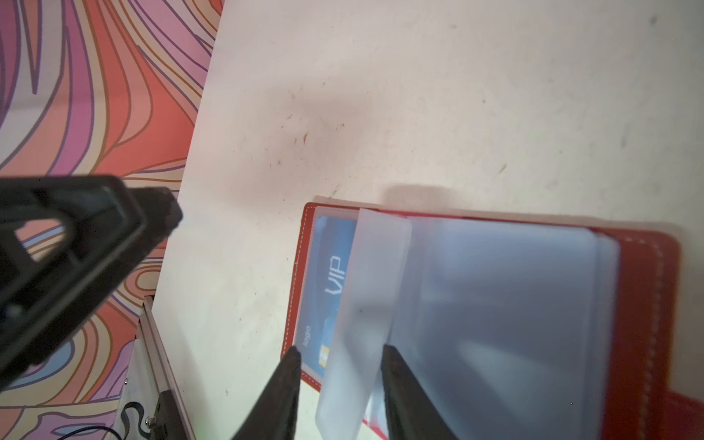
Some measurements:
Query: If the goal is to get the red card holder at (629, 417) nearer the photo's vertical midline, should I tap its right or left side?
Result: right
Query: Suppose the image were accidentally flipped top-to-bottom. On which side of centre would the red card holder at (629, 417) then be, right or left?
Result: right
